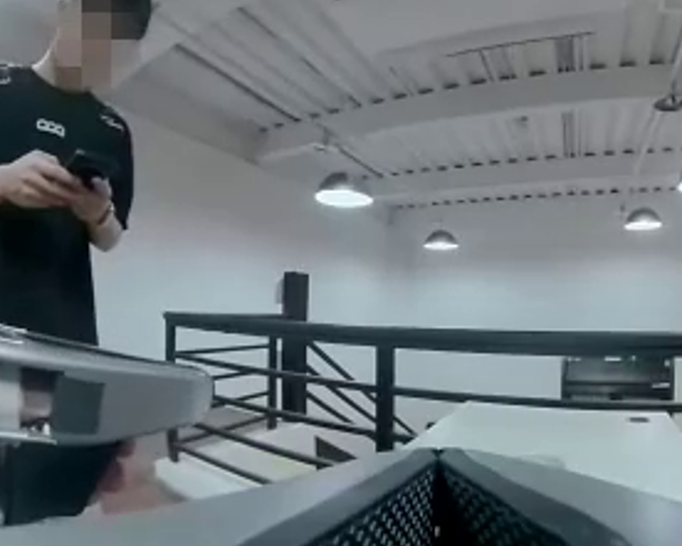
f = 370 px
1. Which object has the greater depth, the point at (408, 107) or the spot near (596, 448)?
the point at (408, 107)
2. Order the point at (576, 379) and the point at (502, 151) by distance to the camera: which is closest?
the point at (502, 151)
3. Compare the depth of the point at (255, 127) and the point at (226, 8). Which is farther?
the point at (255, 127)
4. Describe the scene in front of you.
You are in a bright indoor space with white walls and a white ceiling with exposed beams, lit by hanging lamps. A person in a dark T-shirt stands on the left using a phone, and a dark railing runs across the middle. Pale flat surfaces and dark perforated gripper parts are visible in the lower part of the view.
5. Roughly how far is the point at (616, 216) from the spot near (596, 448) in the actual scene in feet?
20.6 ft
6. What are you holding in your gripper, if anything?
Nothing that can be seen
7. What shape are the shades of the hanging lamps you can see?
Rounded domes
